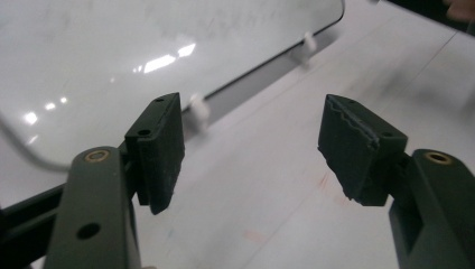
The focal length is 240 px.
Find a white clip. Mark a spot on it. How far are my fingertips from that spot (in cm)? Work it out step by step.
Where the fingertips would meet: at (248, 124), depth ~ 10.8 cm
White clip: at (199, 110), depth ~ 20.1 cm
Ahead = object depth - fingertip depth = 20.1 - 10.8 = 9.3 cm
Right of the fingertips ~ -3.6 cm
Down from the fingertips ~ -1.5 cm
Straight-line distance = sqrt(ahead**2 + right**2 + down**2) = sqrt(9.3**2 + (-3.6)**2 + (-1.5)**2) = 10.1 cm
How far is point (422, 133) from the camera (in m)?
0.26
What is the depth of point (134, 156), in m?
0.08
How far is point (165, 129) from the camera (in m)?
0.09
